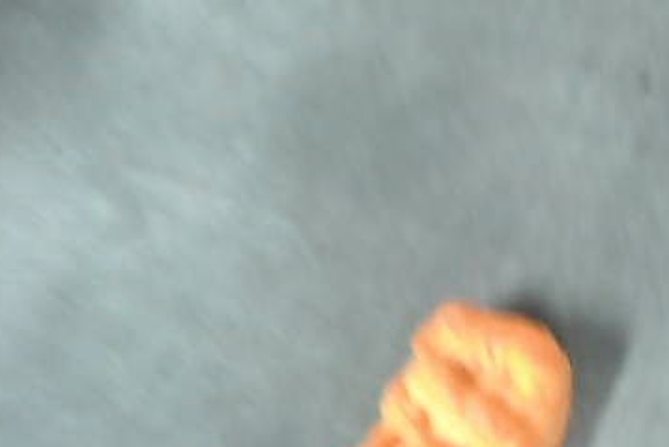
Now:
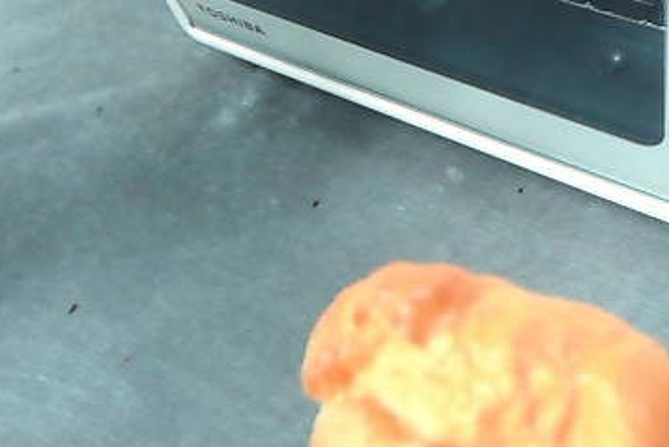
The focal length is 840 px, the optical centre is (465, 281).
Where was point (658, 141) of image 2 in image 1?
out of view
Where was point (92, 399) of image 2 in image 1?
[85, 221]
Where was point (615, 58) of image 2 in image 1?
out of view
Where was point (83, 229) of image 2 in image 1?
[54, 80]
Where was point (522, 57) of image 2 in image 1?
out of view
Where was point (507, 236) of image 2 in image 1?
out of view
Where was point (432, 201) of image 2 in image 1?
out of view
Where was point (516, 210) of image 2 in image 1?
out of view
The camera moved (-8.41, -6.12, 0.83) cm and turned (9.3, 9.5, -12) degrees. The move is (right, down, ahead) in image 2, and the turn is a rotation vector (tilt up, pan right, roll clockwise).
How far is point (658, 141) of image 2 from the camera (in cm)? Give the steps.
Same point in image 1: out of view, so can't triangulate
Depth ≈ 30.6 cm
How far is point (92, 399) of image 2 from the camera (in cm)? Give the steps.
Same point in image 1: (85, 221)
Lens distortion: small
Corrected for the turn = (85, 221) rotated by (-9.3, -9.5, 12) degrees = (-85, 258)
Parallax in x = -85 − 92 = -177 px
Pixels from centre = -85 − 465 = -550 px
Depth = (focal length × move right − pixels from centre × move ahead) / parallax = (840 × (-8.41) − (-550) × 0.83) / (-177) = (-7064.4 − (-456.5)) / (-177) = -6607.9 / (-177) = 37.3 cm
